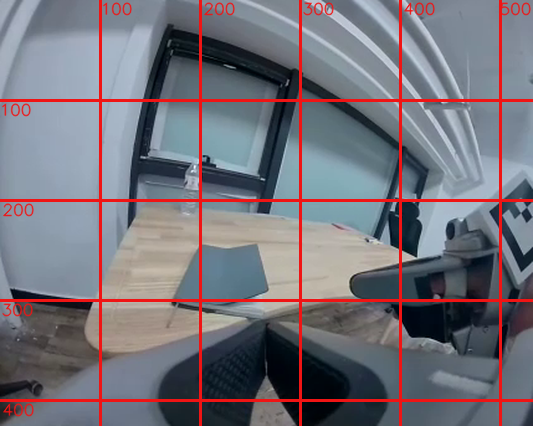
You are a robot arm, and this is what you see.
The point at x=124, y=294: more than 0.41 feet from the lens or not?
yes
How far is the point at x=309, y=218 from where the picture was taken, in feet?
5.7 feet
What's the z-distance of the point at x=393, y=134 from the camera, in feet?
6.1 feet
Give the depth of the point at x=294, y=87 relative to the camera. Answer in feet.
4.2 feet
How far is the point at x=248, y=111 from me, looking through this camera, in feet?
4.2 feet
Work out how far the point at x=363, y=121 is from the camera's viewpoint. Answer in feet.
5.6 feet
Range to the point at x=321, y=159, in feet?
5.4 feet
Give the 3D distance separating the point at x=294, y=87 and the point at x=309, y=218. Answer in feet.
3.6 feet
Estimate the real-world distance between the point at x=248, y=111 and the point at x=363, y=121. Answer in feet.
3.9 feet
